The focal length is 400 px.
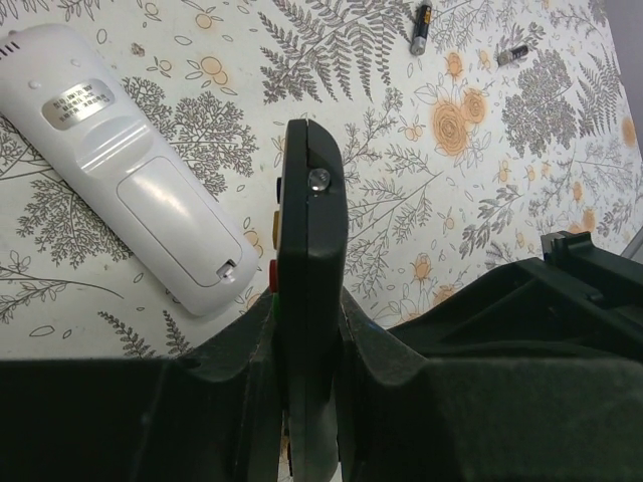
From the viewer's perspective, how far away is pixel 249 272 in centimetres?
19.9

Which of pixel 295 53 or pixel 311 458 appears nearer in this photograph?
pixel 311 458

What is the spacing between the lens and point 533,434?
1.19 inches

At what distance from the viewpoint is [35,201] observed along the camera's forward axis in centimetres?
16.6

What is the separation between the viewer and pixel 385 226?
273 mm

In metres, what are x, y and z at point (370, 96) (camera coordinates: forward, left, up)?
(0.271, -0.039, 0.102)

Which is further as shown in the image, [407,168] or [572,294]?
[407,168]

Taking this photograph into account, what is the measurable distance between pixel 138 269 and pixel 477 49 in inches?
12.99

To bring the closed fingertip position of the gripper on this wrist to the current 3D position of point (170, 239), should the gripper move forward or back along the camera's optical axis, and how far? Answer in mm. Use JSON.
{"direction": "forward", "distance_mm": 25}

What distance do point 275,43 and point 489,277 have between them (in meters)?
0.178

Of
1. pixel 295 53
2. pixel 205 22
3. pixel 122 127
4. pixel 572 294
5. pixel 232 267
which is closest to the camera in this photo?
pixel 572 294

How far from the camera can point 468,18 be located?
33.6 cm

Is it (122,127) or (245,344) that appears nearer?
(245,344)

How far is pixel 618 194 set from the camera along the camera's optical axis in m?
0.485

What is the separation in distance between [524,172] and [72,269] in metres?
0.374

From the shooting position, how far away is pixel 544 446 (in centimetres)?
3.0

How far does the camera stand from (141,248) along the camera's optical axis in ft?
0.574

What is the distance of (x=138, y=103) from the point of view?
19.0 centimetres

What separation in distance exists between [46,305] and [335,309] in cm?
14.6

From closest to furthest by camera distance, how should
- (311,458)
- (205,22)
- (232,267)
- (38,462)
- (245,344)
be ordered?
(38,462) → (245,344) → (311,458) → (232,267) → (205,22)

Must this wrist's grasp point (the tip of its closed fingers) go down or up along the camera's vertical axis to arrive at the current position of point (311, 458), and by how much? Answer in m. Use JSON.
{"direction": "down", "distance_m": 0.042}

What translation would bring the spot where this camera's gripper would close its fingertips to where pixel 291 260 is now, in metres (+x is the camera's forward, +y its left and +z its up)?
(-0.076, 0.003, 0.015)

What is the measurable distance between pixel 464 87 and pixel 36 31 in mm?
297

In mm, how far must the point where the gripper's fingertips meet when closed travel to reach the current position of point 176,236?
69

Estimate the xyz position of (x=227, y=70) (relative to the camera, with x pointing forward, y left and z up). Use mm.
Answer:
(216, 47, 96)

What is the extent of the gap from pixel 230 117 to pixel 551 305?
7.00 inches

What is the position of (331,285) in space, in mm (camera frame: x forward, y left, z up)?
(77, -3, -8)
